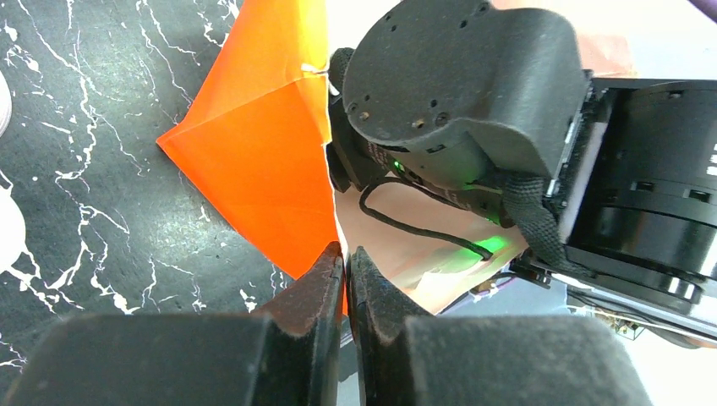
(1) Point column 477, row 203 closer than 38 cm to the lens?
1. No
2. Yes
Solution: 2.
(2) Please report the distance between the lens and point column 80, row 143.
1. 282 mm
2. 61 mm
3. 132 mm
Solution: 1.
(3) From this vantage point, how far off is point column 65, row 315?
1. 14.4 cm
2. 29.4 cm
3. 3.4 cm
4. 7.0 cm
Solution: 2.
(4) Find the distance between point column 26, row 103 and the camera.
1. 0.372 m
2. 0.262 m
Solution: 2.
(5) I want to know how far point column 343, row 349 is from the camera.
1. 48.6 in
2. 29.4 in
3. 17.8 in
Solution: 3.
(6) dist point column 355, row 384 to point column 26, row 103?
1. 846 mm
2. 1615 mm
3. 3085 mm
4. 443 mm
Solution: 4.
